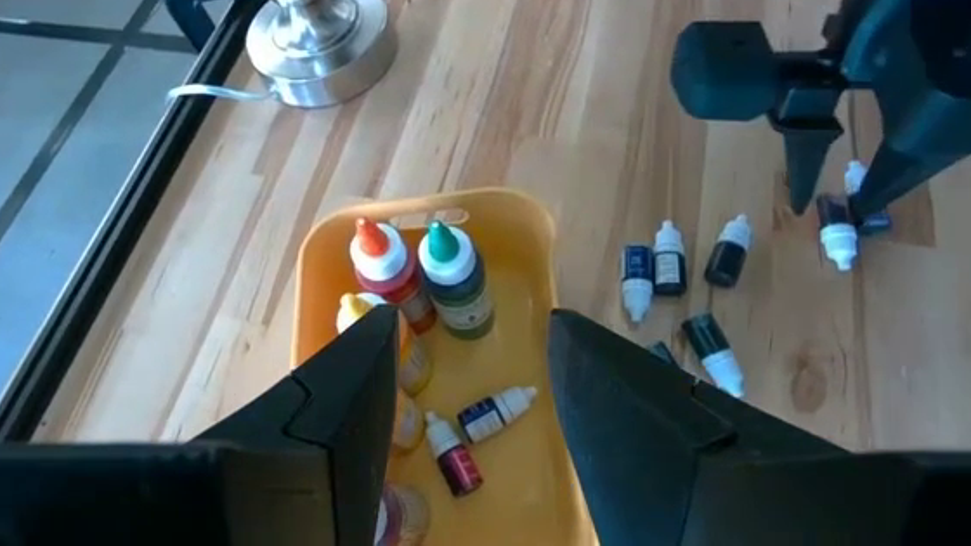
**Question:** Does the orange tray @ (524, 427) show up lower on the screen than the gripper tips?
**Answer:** Yes.

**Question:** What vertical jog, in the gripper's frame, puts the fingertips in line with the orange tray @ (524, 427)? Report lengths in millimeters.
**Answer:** It's 161 millimeters down.

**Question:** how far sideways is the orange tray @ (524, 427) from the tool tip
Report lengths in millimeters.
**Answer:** For the orange tray @ (524, 427): 44 millimeters right.

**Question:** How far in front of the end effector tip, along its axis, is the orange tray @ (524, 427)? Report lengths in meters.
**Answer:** Roughly 0.176 meters.

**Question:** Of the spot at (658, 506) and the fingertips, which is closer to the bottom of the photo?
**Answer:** The spot at (658, 506) is closer to the bottom edge than the fingertips.

